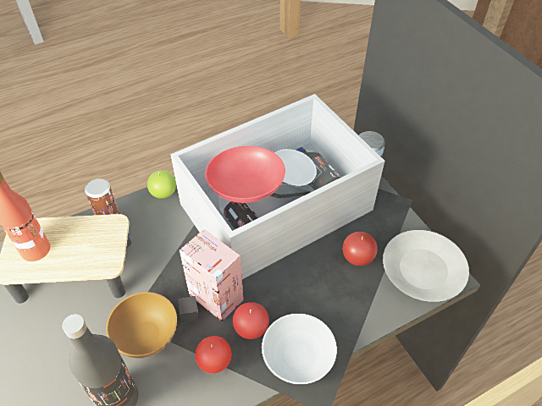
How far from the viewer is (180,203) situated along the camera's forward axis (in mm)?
1302

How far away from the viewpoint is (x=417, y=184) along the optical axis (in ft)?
4.659

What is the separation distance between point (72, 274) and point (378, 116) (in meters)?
0.870

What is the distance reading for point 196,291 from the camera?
110.1 centimetres

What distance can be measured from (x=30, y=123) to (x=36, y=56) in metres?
0.538

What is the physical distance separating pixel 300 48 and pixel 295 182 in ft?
6.110

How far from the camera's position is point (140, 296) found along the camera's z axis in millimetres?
1097

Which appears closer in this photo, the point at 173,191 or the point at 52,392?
the point at 52,392

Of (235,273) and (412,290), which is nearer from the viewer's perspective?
(235,273)

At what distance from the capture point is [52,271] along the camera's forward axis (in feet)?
3.561

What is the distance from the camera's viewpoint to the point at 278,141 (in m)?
1.333

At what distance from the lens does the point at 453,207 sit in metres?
1.320

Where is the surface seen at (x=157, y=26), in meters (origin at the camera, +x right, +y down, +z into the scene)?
(-0.639, -0.999, 3.077)

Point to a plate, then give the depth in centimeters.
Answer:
(426, 266), 119.4 centimeters

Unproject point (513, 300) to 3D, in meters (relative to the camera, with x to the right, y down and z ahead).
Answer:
(0.885, 0.357, 1.984)

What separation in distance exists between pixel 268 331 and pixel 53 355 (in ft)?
1.390

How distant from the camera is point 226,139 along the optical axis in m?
1.225
